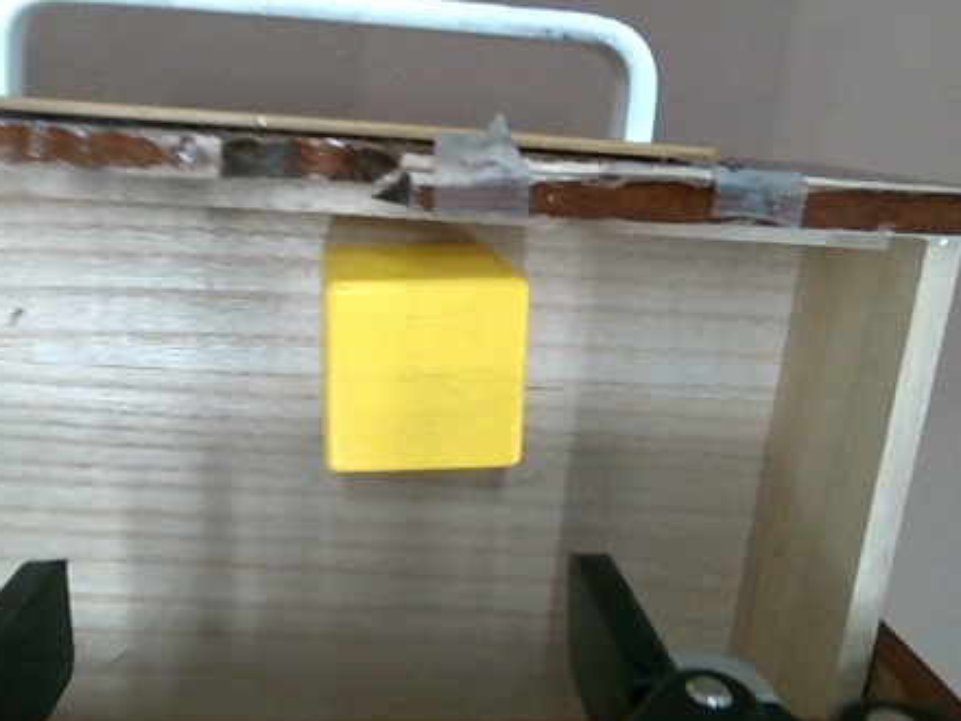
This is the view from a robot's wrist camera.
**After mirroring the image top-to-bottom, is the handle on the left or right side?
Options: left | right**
left

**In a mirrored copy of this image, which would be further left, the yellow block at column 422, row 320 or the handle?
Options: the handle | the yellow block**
the yellow block

